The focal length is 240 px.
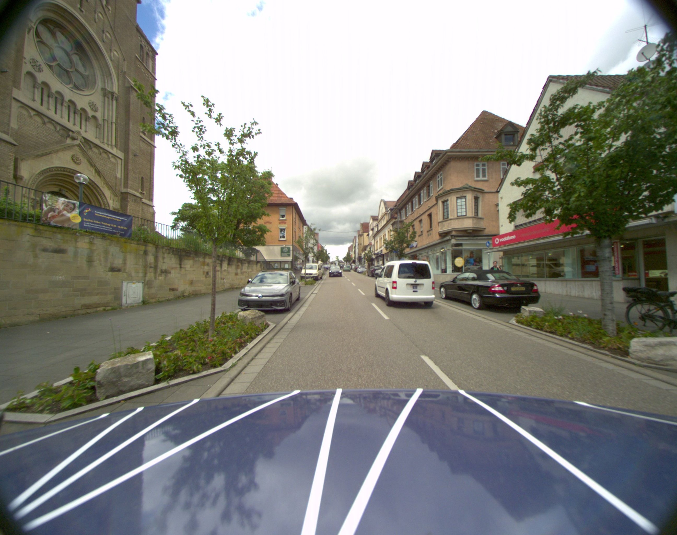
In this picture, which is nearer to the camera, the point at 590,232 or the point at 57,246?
the point at 590,232

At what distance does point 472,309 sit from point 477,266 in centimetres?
1188

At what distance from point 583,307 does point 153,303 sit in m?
16.6

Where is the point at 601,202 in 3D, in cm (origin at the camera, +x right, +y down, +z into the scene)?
(505, -131, 459)

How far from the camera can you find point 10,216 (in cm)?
618

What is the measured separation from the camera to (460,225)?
1864 cm

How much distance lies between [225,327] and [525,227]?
51.3ft

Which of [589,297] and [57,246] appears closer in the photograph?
[57,246]

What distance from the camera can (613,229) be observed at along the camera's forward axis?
468cm

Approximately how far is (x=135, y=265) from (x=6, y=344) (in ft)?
14.3

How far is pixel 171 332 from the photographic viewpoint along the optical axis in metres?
6.05

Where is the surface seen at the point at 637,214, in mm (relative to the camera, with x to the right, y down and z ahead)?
(5646, -1054, 4503)

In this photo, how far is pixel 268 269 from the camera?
2290cm

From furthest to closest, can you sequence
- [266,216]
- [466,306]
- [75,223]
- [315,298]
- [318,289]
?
[266,216] > [318,289] > [315,298] > [466,306] > [75,223]

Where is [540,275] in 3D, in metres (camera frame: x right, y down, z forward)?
(12.07, 0.34, 14.33)

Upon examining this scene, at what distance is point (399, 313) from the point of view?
27.9ft

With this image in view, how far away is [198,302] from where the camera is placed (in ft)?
35.7

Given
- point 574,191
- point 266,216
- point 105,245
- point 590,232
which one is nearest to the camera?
point 574,191

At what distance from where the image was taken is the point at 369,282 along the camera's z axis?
23.2 meters

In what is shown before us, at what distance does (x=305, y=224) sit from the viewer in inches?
1982

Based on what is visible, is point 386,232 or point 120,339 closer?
point 120,339

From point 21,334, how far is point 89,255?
2.68m

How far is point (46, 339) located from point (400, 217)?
33.4 m
